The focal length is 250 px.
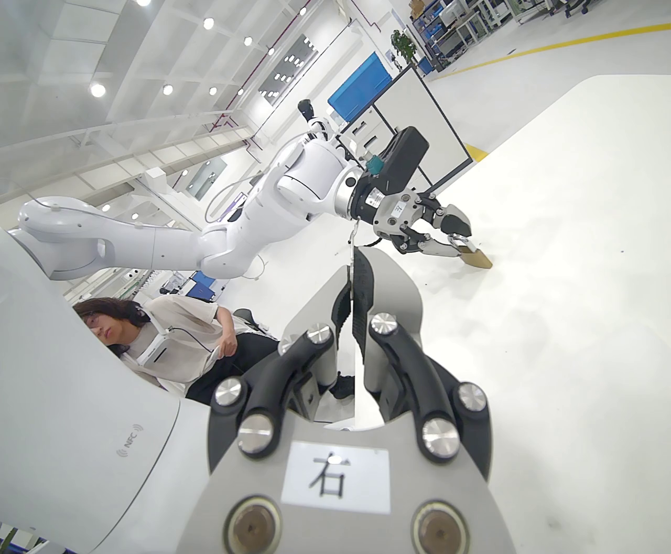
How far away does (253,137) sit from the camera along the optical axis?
5.683 metres

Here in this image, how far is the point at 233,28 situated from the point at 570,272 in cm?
591.3

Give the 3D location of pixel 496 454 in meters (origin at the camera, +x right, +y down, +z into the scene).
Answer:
(0.126, 0.157, 0.190)

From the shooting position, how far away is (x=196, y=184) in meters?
5.502

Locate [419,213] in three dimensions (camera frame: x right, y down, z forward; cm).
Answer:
(10.8, -6.6, 34.4)

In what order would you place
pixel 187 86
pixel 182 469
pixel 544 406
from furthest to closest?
pixel 187 86
pixel 182 469
pixel 544 406

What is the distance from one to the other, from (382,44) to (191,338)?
6353mm

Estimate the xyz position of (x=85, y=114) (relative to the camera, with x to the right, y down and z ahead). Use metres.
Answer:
(-3.469, -1.980, 3.021)

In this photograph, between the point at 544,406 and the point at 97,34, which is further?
the point at 97,34

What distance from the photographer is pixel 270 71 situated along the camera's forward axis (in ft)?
17.133

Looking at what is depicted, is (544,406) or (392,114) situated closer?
(544,406)

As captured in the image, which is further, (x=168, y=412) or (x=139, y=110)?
(x=139, y=110)

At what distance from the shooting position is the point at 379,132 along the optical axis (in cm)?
153.7

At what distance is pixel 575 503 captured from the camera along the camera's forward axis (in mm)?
138

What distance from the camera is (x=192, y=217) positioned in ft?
14.762

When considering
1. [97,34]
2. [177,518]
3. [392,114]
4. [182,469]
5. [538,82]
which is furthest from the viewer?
[97,34]

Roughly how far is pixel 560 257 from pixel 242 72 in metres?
6.747

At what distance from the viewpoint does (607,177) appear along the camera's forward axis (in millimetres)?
272

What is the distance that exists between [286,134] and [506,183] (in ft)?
20.256

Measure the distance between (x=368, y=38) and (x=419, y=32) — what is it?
1.176m

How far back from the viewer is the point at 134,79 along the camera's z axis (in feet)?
10.823

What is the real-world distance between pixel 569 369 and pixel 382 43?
660.7 cm

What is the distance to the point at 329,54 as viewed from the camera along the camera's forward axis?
5099 mm
